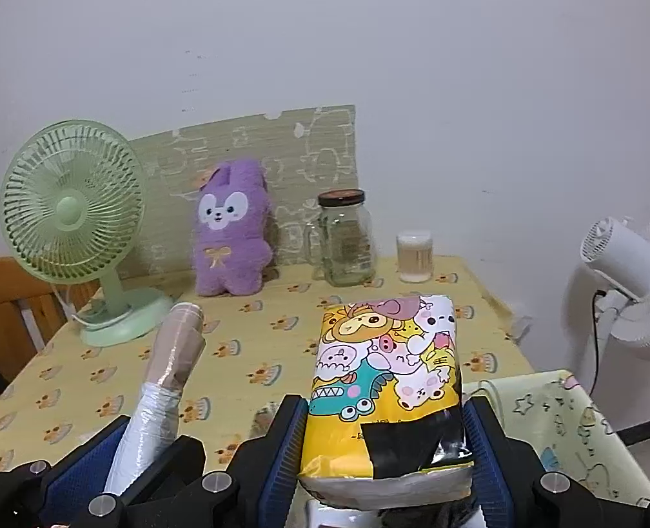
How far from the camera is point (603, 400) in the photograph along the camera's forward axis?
0.835 meters

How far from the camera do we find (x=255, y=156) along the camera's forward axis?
67.7 centimetres

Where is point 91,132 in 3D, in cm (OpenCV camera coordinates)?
(-30.0, -17.2, 42.4)

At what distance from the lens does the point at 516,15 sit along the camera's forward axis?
556mm

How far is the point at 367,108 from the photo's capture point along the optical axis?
0.640 meters

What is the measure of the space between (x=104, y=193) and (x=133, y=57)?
1.120 feet

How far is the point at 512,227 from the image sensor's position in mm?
694

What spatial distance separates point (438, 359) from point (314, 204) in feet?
1.966

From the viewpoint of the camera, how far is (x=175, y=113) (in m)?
0.651

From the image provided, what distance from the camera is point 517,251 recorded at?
709 mm

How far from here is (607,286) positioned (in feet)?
1.895

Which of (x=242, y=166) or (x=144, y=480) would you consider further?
(x=242, y=166)

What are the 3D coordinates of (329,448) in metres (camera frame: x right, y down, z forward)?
(0.000, 0.050, 0.101)

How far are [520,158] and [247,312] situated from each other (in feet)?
1.777

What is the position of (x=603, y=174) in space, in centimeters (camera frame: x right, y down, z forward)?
(54.6, -19.8, 64.1)

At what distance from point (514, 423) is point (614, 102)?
0.726 meters

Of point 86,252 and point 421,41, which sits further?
point 421,41

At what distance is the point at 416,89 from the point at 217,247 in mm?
419

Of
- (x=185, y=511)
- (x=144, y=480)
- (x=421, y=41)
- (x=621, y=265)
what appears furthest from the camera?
(x=421, y=41)

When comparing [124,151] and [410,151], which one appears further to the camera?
[410,151]

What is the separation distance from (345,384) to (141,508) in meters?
0.071

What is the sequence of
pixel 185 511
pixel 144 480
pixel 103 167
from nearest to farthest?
pixel 185 511, pixel 144 480, pixel 103 167

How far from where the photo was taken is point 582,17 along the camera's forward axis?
537mm
